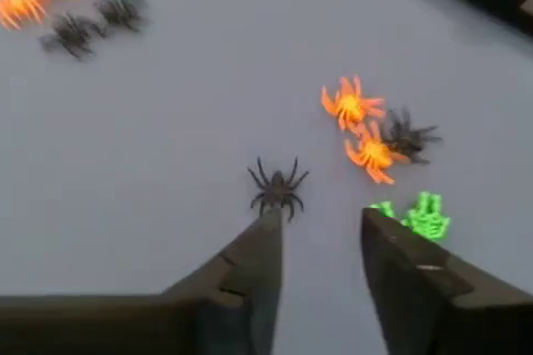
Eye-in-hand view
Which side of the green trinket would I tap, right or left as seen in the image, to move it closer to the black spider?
Right
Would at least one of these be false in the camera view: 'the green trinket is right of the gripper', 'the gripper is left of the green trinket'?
No
